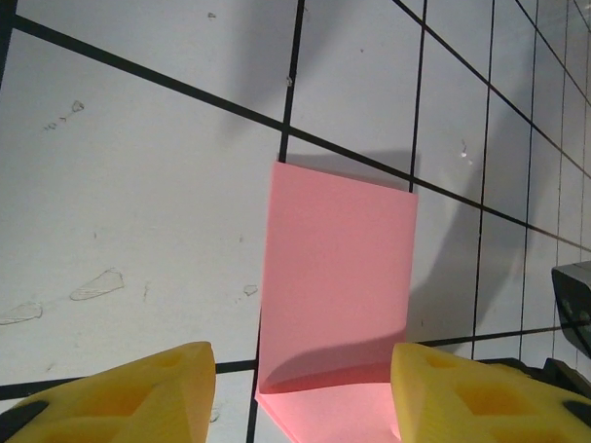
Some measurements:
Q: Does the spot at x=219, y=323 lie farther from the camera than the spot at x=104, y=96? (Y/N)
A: Y
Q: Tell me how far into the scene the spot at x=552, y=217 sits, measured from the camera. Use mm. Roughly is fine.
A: About 416 mm.
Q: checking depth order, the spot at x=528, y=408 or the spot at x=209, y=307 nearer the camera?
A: The spot at x=528, y=408 is in front.
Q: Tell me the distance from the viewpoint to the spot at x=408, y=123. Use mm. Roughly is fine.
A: Its depth is about 230 mm.
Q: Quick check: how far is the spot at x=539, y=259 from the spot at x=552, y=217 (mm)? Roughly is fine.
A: They're about 61 mm apart.
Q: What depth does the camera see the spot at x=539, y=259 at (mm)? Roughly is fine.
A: Close to 387 mm.
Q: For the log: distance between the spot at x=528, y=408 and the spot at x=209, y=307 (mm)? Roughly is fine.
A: About 107 mm, straight-line.
